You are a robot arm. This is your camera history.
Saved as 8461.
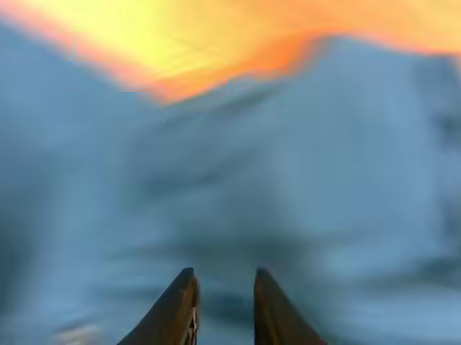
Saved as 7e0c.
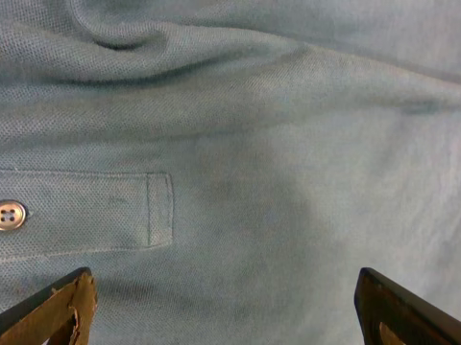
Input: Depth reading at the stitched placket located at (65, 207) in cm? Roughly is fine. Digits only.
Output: 14
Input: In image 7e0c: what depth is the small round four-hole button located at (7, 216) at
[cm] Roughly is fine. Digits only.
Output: 13
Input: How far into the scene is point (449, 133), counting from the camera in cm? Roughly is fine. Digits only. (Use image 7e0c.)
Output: 30
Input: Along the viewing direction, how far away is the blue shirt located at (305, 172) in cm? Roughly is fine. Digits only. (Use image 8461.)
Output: 18
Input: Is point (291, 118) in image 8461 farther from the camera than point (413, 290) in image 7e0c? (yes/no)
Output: no
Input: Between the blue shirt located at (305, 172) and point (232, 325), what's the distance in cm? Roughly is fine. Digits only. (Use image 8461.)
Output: 9
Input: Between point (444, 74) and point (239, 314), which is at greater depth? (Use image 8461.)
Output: point (444, 74)
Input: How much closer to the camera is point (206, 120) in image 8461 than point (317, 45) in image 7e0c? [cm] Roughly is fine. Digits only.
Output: 5
